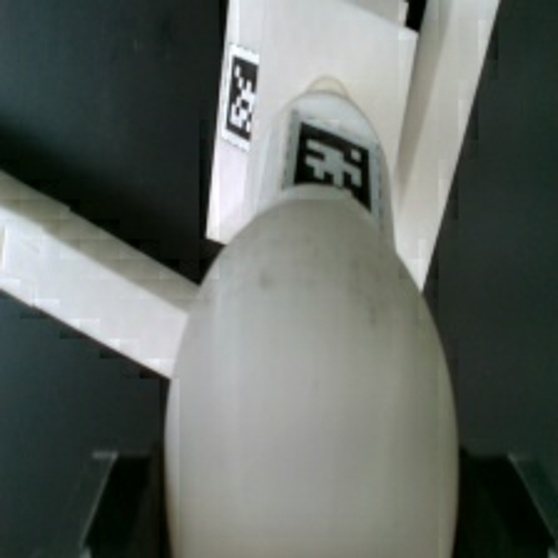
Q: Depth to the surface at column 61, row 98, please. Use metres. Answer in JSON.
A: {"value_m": 0.192}
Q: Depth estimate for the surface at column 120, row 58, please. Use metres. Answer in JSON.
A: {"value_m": 0.192}
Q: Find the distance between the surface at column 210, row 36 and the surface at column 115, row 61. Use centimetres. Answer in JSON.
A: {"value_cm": 4.6}
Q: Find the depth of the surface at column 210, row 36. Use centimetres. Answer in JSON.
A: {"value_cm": 19.5}
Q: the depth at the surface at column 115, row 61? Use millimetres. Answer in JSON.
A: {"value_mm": 192}
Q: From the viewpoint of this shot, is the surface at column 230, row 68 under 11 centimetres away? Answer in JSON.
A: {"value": false}
